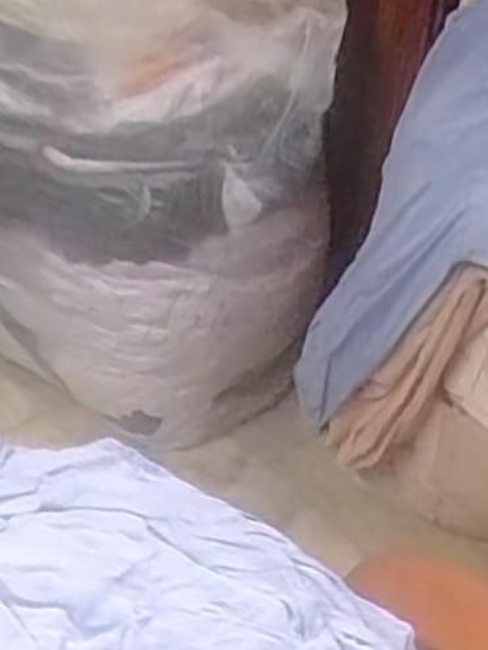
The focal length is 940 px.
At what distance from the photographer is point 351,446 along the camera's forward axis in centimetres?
126.7

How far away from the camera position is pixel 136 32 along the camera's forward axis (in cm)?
108.6

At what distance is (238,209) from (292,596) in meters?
0.77

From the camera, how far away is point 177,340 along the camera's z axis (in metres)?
1.25

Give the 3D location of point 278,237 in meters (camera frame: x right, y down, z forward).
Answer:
(0.043, -0.113, 1.290)

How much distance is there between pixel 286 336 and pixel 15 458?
2.806 feet

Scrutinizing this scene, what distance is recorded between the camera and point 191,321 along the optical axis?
1.24m

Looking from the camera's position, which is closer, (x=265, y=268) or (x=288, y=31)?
(x=288, y=31)

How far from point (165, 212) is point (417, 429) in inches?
16.61

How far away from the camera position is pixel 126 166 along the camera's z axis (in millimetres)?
1169

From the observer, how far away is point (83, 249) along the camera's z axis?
1.22m

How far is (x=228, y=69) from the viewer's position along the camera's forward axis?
1.14m

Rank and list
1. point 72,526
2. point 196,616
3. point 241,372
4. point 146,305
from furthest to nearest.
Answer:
point 241,372 > point 146,305 > point 72,526 > point 196,616

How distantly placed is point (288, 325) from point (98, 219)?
1.209 feet

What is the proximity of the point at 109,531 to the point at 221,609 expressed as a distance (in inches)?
3.40

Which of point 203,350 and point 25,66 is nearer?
point 25,66

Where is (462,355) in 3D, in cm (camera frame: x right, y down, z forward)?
(25.5, 3.9, 115.0)

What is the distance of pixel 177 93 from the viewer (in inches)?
44.19

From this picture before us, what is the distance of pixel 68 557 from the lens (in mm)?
479

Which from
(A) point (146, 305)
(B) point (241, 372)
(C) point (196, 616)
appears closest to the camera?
(C) point (196, 616)

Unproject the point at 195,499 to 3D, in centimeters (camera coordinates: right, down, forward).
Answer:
(-2.9, 10.5, 55.9)

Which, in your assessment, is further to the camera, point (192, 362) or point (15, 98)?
point (192, 362)

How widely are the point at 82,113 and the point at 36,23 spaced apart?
0.359ft
